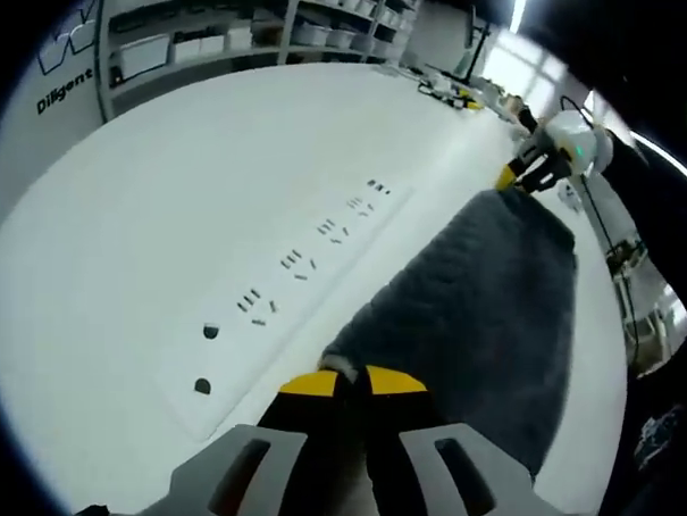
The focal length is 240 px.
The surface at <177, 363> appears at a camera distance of 10.9 centimeters.
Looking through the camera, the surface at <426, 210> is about 24.1 centimeters away.
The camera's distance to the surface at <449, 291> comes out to 17.2 centimeters.
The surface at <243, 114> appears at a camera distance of 30.9 centimeters.
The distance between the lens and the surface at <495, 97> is 181.1 centimeters.
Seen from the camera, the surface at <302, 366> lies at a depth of 12.8 centimeters.
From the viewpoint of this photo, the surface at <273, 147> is 25.8 centimeters away.
